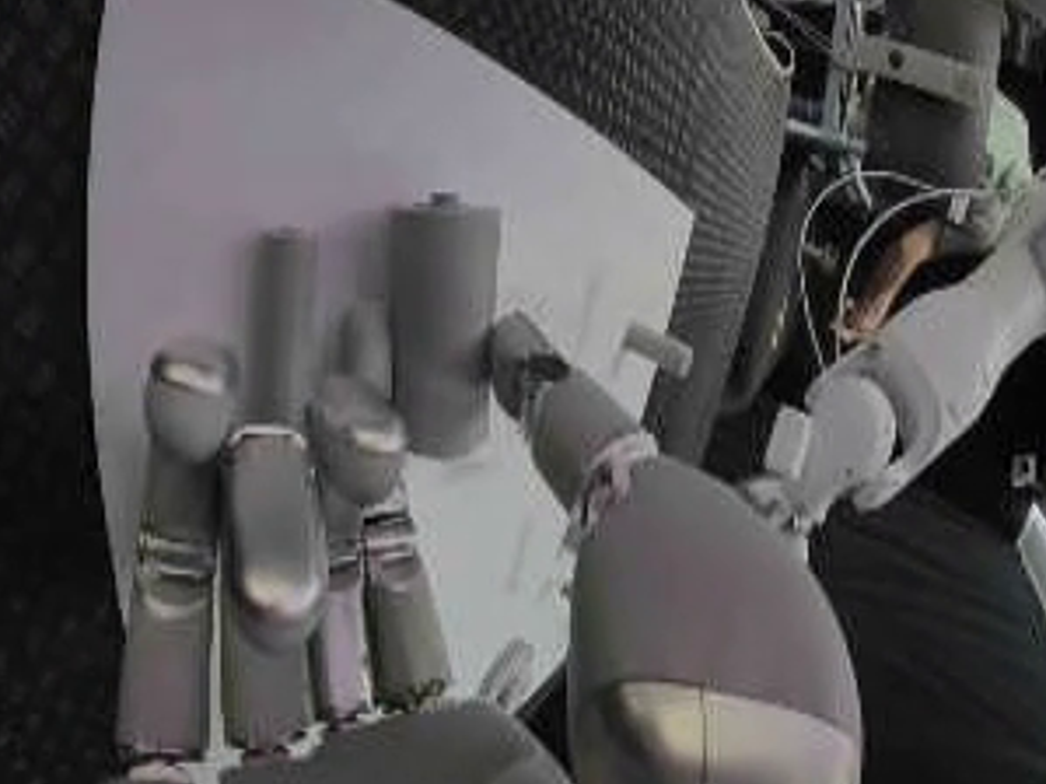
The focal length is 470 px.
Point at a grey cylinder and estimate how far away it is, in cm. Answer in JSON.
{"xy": [442, 320], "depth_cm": 13.8}
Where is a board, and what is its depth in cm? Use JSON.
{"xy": [208, 85], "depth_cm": 9.1}
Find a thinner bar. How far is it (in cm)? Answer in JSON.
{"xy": [288, 295], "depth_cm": 11.1}
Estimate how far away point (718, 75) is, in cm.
30.9
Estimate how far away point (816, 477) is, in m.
0.367
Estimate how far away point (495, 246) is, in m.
0.139
